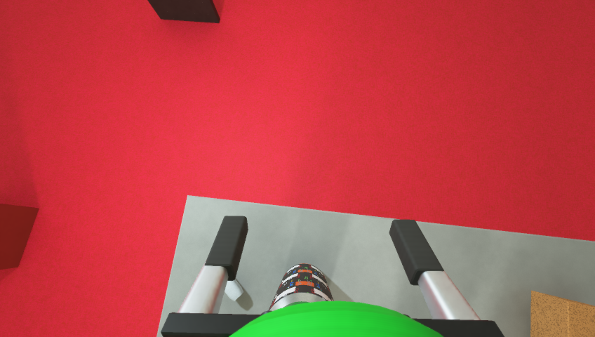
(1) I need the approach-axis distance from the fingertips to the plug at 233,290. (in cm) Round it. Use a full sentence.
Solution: The axial distance from the jaws to the plug at 233,290 is 7 centimetres.
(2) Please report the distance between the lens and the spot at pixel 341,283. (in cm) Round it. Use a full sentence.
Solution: The distance from the camera to the spot at pixel 341,283 is 28 centimetres.
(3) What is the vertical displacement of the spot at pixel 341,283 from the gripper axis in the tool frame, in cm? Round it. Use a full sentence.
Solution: In the wrist view, the vertical jog that puts the tool tip in line with the spot at pixel 341,283 is 17 centimetres down.
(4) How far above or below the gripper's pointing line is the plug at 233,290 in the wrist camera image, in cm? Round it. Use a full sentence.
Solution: In the gripper's frame, the plug at 233,290 sits relative to its pointing line, up or down, at 17 centimetres down.
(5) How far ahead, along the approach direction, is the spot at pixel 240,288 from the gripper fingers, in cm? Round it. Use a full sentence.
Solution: The remaining forward travel before the fingers are even with the spot at pixel 240,288 is 7 centimetres.
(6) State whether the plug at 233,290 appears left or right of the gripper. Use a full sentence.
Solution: To center on the plug at 233,290, the arm must translate left.
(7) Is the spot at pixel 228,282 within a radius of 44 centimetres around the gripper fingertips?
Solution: yes
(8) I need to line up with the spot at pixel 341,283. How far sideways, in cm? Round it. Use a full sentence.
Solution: To be in line with the spot at pixel 341,283, the fingertips should slide 4 centimetres right.
